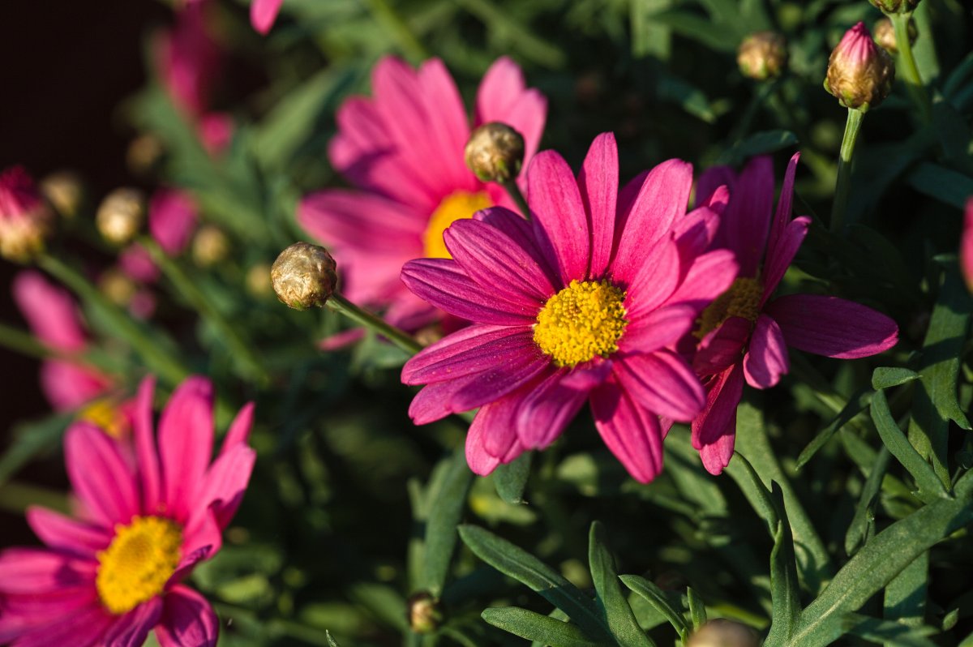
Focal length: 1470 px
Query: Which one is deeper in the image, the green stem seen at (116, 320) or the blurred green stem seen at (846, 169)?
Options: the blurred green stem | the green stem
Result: the green stem
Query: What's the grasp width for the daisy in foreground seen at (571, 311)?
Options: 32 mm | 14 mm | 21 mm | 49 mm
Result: 49 mm
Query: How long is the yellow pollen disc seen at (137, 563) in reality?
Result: 17 mm
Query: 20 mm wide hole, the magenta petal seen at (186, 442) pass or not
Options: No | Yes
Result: Yes
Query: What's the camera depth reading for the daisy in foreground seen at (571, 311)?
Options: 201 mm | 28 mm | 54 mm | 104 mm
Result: 201 mm
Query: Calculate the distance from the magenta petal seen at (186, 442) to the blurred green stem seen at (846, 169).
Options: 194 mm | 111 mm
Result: 111 mm
